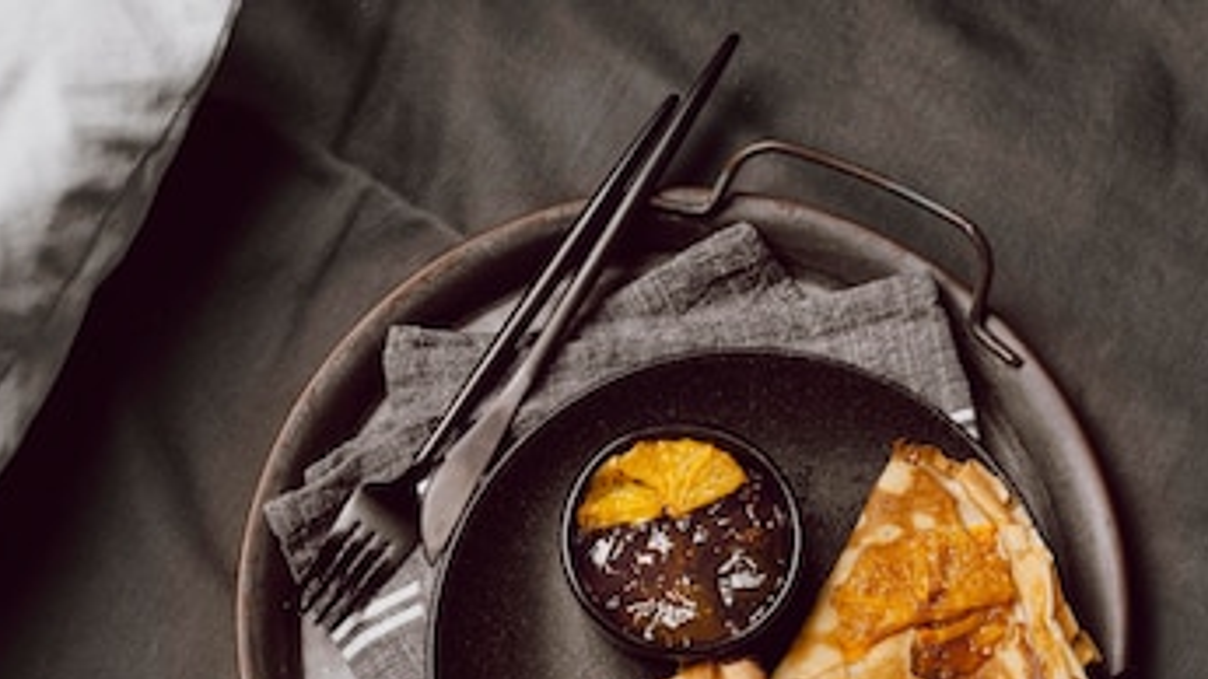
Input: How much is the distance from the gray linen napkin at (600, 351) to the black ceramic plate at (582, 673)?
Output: 11.1 centimeters
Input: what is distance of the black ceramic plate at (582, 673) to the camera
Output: 93.7 centimeters
